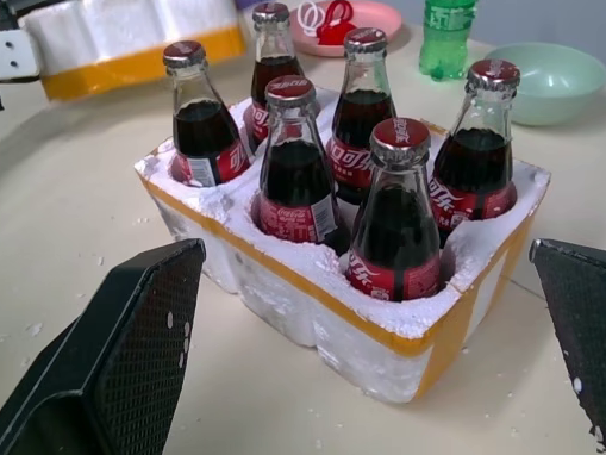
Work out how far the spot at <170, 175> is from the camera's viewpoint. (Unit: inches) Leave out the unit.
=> 13.8
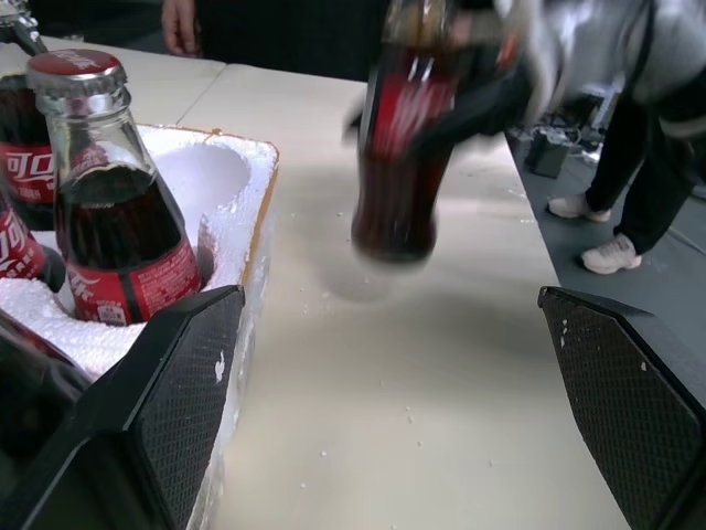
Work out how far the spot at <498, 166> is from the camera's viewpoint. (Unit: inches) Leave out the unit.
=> 20.2
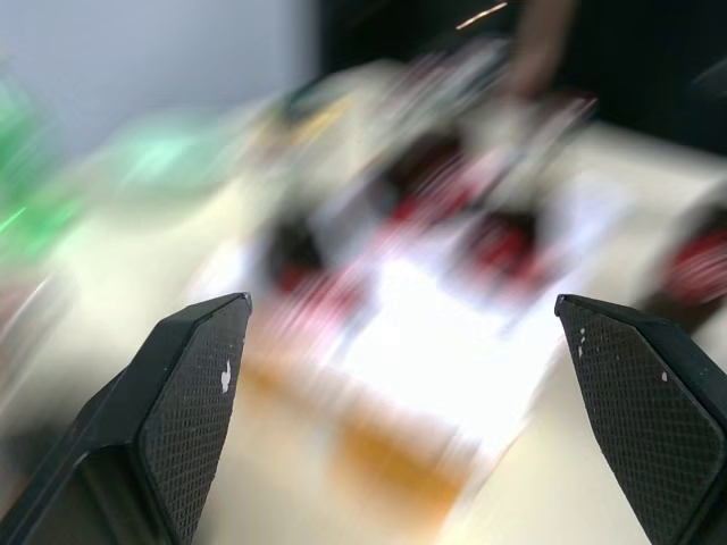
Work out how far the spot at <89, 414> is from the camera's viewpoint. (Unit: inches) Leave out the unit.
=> 2.4
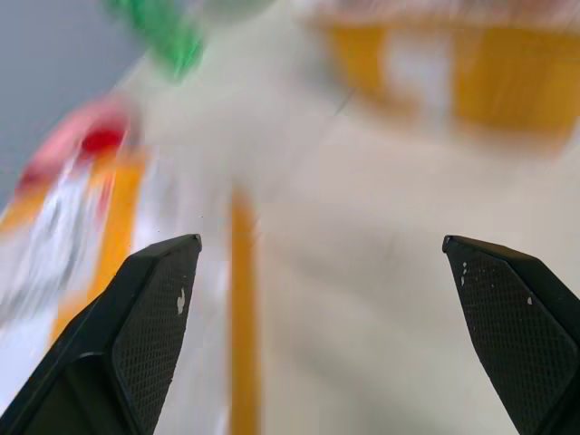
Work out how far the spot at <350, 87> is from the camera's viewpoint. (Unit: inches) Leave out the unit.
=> 12.2
